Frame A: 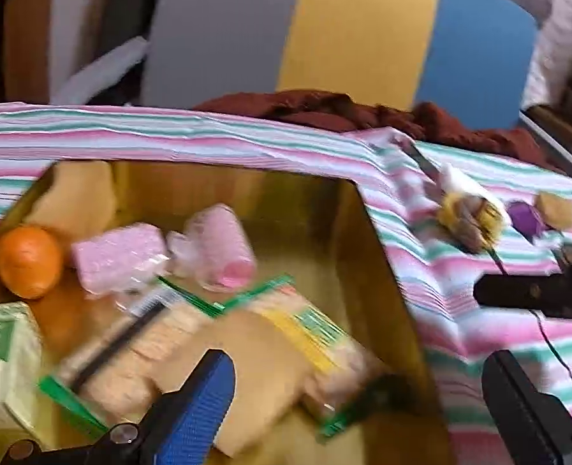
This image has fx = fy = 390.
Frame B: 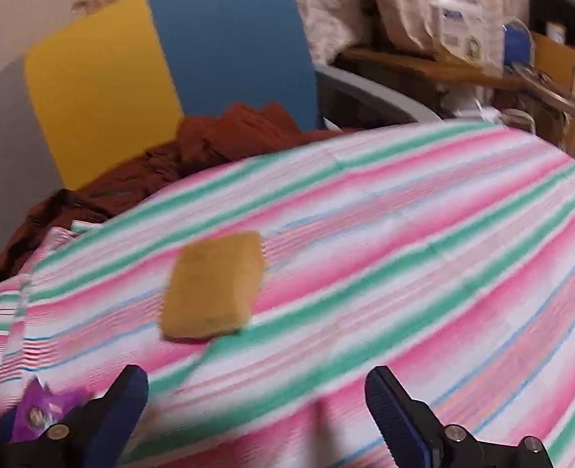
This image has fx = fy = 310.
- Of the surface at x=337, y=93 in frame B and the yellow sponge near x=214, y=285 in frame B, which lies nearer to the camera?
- The yellow sponge near x=214, y=285 in frame B
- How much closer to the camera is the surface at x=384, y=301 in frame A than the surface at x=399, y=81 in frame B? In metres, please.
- 0.50 m
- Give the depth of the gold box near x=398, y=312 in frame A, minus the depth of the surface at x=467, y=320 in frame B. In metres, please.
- 0.04 m
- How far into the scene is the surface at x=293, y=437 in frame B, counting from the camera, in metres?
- 0.14 m
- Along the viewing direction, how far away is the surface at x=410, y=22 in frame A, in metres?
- 0.92 m
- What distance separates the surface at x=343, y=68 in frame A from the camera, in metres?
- 0.97 m
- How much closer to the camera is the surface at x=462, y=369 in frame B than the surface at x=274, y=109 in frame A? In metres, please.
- 0.57 m
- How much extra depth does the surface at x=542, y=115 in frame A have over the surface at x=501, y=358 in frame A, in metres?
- 1.05 m
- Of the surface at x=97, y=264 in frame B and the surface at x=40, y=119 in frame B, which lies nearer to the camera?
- The surface at x=97, y=264 in frame B
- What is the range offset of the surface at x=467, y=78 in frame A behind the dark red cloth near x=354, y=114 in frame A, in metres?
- 0.23 m
